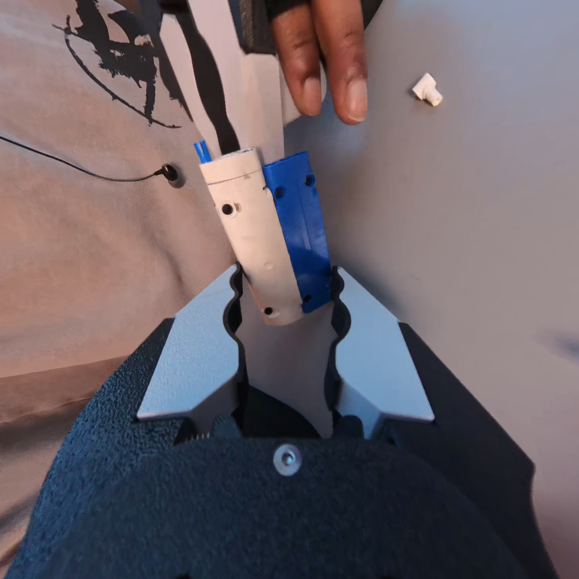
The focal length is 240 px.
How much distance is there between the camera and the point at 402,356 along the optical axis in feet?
0.254

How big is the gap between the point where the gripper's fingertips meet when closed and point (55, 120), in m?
0.221

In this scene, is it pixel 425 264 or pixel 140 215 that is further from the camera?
pixel 140 215

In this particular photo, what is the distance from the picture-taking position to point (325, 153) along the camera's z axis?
0.178 m

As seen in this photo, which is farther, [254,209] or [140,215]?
[140,215]

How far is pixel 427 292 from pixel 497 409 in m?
0.053

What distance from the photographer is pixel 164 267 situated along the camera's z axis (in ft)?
0.770

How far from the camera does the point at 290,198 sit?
0.381 feet

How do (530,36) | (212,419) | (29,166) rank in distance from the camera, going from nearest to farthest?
(212,419)
(530,36)
(29,166)

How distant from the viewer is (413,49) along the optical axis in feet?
0.430

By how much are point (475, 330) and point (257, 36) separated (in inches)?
5.58

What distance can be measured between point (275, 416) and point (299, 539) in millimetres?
153

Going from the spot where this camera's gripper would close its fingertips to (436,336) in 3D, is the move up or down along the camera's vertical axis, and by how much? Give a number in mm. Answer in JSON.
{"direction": "down", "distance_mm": 36}

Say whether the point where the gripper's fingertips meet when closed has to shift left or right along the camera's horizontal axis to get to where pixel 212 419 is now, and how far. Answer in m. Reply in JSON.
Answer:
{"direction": "left", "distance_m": 0.021}

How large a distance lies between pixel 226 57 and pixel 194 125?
17.0 centimetres

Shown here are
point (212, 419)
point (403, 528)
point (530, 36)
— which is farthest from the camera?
point (530, 36)

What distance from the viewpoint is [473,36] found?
0.110 m

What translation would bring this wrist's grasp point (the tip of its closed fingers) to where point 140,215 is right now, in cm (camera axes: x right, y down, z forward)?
(-13.6, -5.3, 6.8)

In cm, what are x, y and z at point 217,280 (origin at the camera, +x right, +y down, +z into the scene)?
(-3.4, -0.4, 11.5)

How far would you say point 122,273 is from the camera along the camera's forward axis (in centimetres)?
21.8

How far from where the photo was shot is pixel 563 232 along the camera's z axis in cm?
8.5

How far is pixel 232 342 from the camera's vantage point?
0.082 m

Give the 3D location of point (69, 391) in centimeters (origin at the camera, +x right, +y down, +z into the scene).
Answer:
(-20.1, 9.3, 22.2)

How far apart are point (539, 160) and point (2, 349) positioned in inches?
13.62

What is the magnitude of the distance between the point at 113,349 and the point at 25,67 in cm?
22.9

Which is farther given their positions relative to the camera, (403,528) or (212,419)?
(212,419)

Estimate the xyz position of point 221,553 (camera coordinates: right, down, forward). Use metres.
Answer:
(-0.011, 0.042, 0.038)
